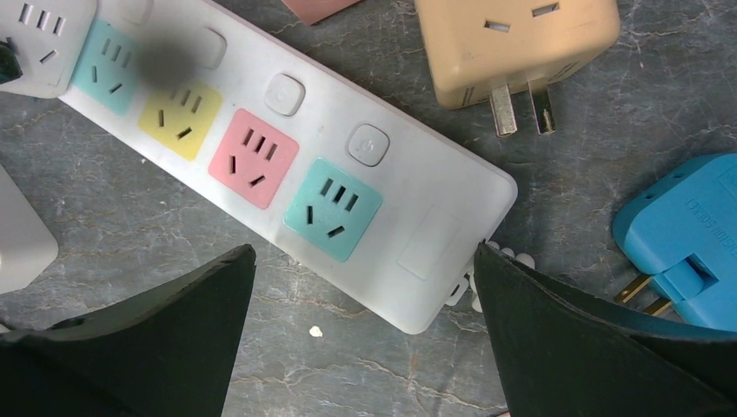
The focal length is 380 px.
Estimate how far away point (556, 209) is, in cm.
16.9
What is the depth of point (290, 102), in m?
0.156
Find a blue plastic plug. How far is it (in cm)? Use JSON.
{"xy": [673, 228], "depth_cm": 14.5}
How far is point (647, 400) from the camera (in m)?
0.060
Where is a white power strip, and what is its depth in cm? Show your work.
Pixel: (372, 199)
Opposite edges: (231, 215), (328, 70)
Apparent size = √((328 - 231)² + (215 - 70)²) = 174 px
Actual size ≈ 7.6 cm
Distance from the camera = focal length × actual size / apparent size = 380 × 7.6 / 174 = 16.6 cm
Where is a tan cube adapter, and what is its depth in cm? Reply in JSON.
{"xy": [507, 47], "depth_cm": 11.4}
